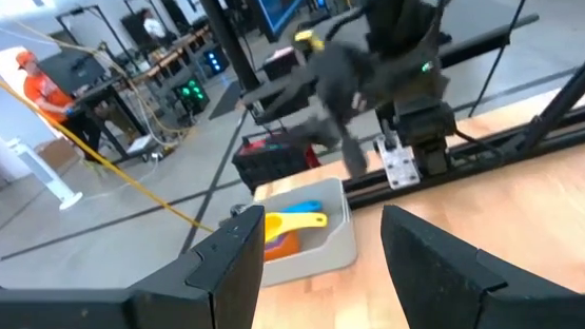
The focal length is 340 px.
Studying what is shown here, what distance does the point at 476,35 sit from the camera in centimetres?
84.3

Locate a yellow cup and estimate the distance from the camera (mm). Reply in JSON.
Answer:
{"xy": [290, 225], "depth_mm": 562}

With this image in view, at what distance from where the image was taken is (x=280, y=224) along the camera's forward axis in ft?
1.84

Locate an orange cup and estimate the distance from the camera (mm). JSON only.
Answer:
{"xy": [276, 245], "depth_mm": 557}

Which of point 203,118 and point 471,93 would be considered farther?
point 203,118

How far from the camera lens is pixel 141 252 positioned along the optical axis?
245.0cm

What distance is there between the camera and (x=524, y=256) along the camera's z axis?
41.6 centimetres

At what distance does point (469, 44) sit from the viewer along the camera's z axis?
2.777 ft

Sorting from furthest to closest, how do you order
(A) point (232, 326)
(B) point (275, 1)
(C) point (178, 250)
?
1. (C) point (178, 250)
2. (B) point (275, 1)
3. (A) point (232, 326)

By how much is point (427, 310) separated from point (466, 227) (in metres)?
0.47

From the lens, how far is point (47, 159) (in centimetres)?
509.6

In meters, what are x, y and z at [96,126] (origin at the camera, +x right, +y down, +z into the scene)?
(-2.385, -0.468, 4.140)

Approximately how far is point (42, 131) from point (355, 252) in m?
6.17

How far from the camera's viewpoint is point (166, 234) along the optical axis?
99.15 inches

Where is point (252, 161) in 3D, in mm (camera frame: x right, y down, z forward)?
(-244, -16, 2092)

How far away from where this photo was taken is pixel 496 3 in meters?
0.96

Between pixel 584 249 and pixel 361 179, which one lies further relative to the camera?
pixel 361 179

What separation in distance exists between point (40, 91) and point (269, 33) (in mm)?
4048

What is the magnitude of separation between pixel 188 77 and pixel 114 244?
2.81m
